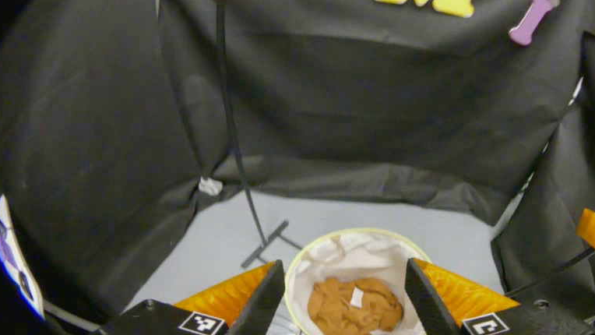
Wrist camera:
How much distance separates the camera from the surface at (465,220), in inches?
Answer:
43.1 inches
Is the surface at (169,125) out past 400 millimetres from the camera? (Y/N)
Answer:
Y
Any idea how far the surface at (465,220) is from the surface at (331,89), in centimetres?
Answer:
105.2 centimetres
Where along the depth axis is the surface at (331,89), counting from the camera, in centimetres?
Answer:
82.2 centimetres
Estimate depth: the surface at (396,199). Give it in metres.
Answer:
1.199 metres
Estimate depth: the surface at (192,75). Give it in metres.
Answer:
0.870 metres
